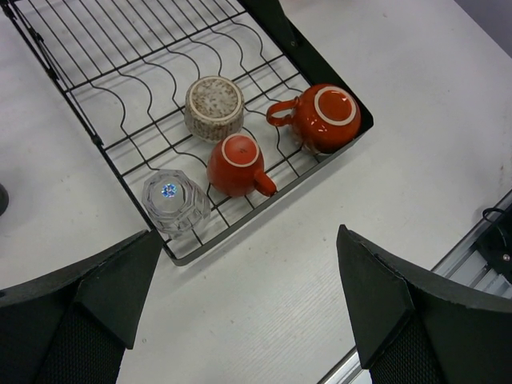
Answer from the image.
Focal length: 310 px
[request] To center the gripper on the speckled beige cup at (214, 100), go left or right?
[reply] Left
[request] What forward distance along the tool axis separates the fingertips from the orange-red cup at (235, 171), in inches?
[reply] 5.7 in
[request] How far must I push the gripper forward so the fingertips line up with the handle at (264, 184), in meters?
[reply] 0.148 m
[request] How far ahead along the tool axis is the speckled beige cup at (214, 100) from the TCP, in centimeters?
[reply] 23.1 cm
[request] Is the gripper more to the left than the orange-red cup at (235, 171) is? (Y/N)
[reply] N
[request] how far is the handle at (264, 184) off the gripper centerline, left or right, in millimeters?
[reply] 13 mm to the right
